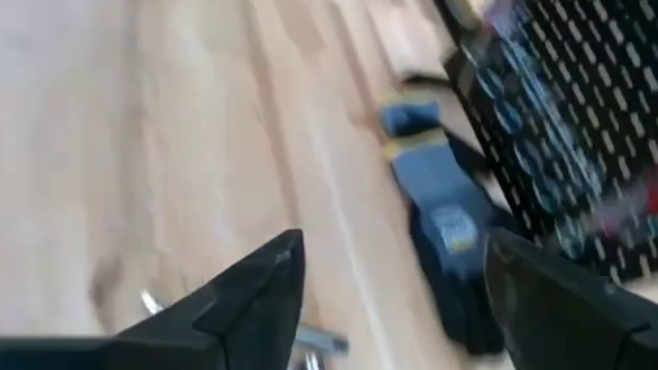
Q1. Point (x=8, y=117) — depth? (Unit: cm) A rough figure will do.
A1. 27 cm.

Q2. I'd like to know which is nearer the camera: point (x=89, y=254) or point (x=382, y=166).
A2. Point (x=89, y=254).

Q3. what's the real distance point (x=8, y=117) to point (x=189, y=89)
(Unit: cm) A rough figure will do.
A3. 12 cm.

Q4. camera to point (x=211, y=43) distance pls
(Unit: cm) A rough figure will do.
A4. 38 cm.

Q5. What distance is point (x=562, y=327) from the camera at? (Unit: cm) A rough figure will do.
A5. 7 cm.

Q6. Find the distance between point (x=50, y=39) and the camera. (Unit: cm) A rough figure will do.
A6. 31 cm.

